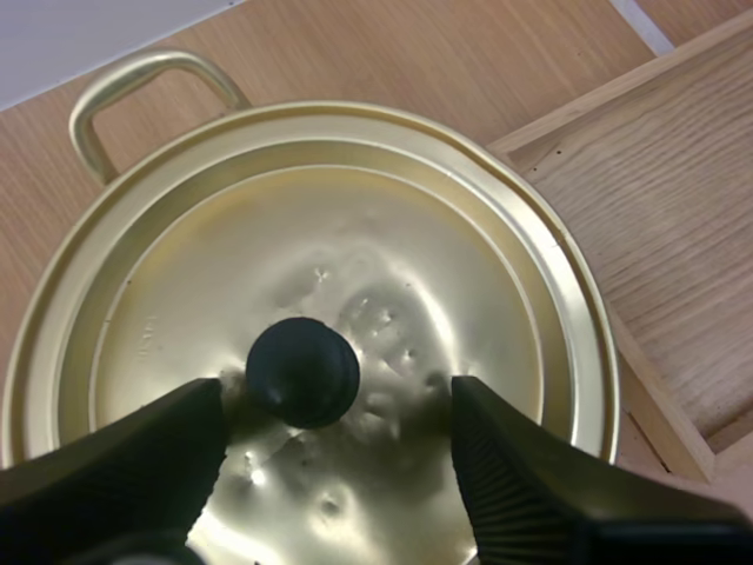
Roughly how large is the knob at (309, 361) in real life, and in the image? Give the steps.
True size ≈ 2.4 cm
Edge pixels: (277, 417), (329, 328)
Apparent size = √((329 - 277)² + (417 - 328)²) = 103 px
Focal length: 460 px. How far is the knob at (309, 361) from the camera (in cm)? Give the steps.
Distance from the camera = focal length · true size / apparent size = 460 · 2.4 / 103 = 10.7 cm
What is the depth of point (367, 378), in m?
0.126
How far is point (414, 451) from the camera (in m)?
0.124
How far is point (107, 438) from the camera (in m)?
0.085
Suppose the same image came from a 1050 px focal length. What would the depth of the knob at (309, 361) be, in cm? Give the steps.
Distance from the camera = focal length · true size / apparent size = 1050 · 2.4 / 103 = 24.5 cm
